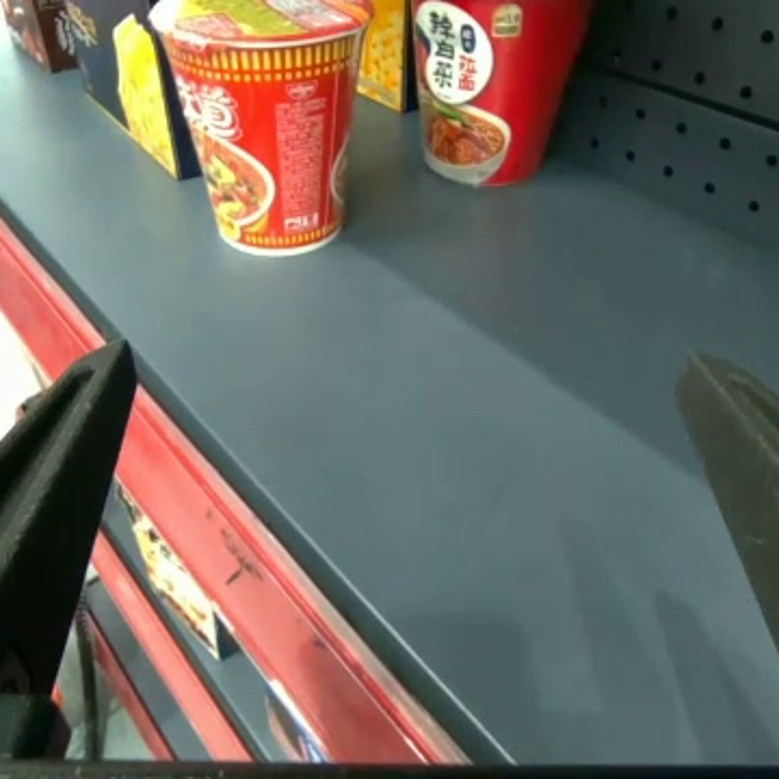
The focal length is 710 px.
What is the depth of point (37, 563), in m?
0.084
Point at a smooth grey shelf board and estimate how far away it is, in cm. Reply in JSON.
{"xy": [414, 377], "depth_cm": 29.9}
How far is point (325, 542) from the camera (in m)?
0.242
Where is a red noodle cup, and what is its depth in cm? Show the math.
Location: (496, 44)
Endpoints: (420, 93), (561, 93)
Size in pixels = 561 - 420 = 141 px
Real size ≈ 7.9 cm
Distance = focal length * real size / size in pixels = 710 * 7.9 / 141 = 39.8 cm
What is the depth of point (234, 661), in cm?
58.1
